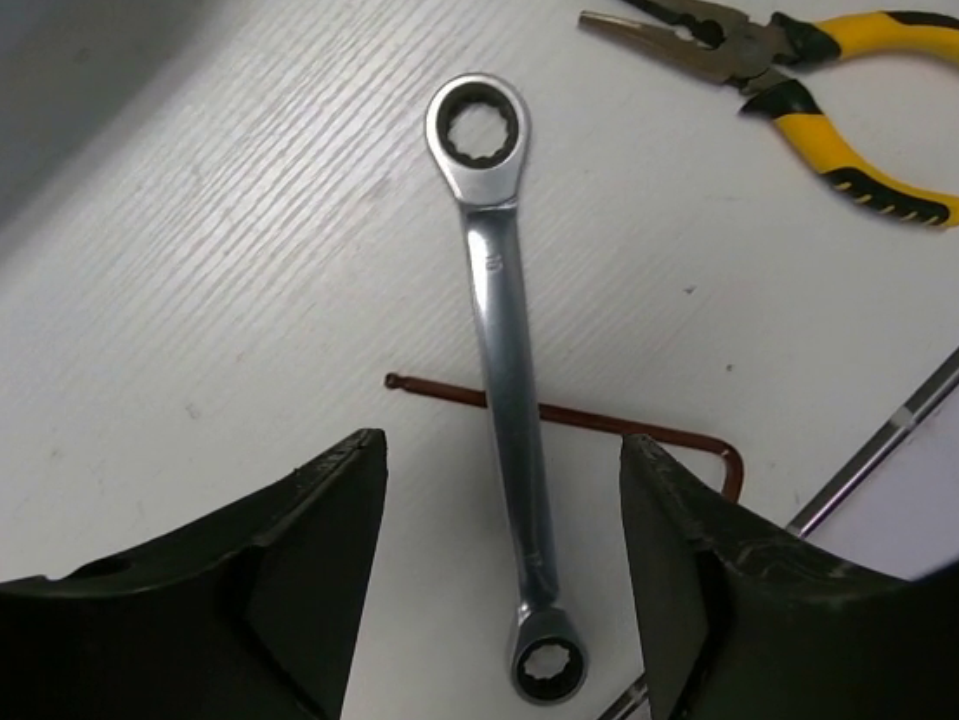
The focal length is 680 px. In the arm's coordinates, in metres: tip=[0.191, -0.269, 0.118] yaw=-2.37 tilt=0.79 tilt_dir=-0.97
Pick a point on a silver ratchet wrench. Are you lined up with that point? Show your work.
Silver ratchet wrench: pixel (550, 658)
Spot straight below the gripper: (463, 385)
Gap right in the image: about 0.034 m
Gap up in the image: about -0.110 m
Image right, in the arm's axes = (cos(yaw), sin(yaw)) = (cos(-2.37), sin(-2.37)) = (-0.717, -0.697)
Image up, in the arm's axes = (-sin(yaw), cos(yaw)) = (0.697, -0.717)
Move = gap right * image right + gap up * image up = 0.034 * (-0.717, -0.697) + (-0.110) * (0.697, -0.717) = (-0.101, 0.055) m
Goal = tip + move = (0.191, -0.269) + (-0.101, 0.055) = (0.090, -0.214) m
Distance to move = sqrt((-0.101)^2 + 0.055^2) = 0.115 m
Lined up (within 0.02 m)? 0.115 >= 0.02, so no
